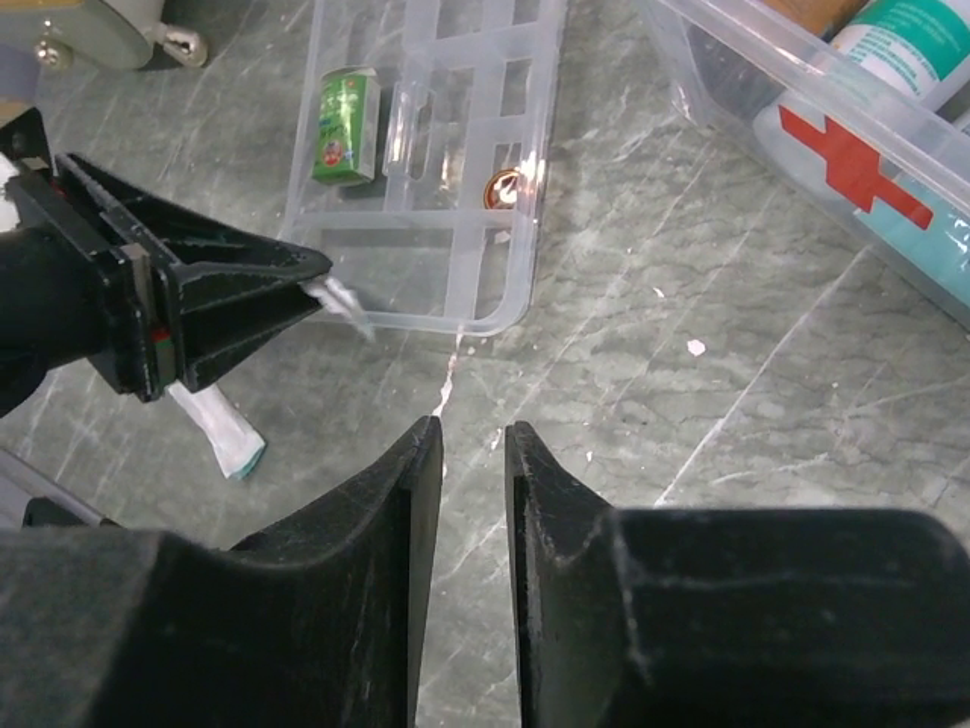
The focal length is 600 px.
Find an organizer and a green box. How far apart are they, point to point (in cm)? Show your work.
Organizer: pixel (432, 261), depth ≈ 32.5 cm
Green box: pixel (344, 158), depth ≈ 33.0 cm
Offset across the image ≈ 7.6 cm
Depth offset = 33.0 − 32.5 = 0.5 cm
Straight-line distance = √(offset across the image² + depth offset²) = √(7.6² + 0.5²) = 7.6 cm
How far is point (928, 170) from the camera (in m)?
0.13
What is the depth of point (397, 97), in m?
0.35
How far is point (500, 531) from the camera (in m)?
0.29
